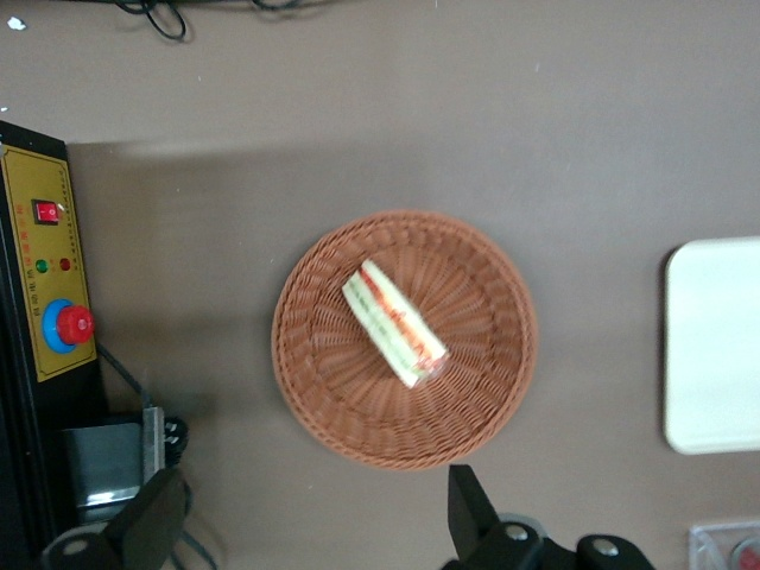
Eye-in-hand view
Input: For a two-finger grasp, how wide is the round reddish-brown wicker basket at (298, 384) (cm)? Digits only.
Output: 29.8
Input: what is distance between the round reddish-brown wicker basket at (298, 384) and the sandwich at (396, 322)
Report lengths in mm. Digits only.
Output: 143
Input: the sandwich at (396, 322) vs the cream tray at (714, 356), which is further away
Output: cream tray
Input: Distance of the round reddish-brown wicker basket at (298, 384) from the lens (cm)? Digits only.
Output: 52.8
